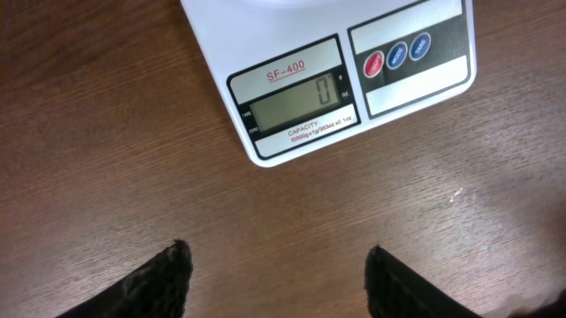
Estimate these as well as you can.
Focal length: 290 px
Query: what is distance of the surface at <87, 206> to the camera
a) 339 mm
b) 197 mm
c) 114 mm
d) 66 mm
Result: b) 197 mm
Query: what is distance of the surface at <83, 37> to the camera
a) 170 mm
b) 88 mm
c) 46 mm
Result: a) 170 mm
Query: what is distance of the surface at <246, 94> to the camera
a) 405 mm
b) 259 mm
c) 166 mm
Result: c) 166 mm
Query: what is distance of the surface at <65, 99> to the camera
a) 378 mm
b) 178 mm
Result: b) 178 mm
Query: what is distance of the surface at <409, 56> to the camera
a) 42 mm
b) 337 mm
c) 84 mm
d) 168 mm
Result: d) 168 mm
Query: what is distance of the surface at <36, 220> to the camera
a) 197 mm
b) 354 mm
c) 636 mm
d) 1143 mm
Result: a) 197 mm
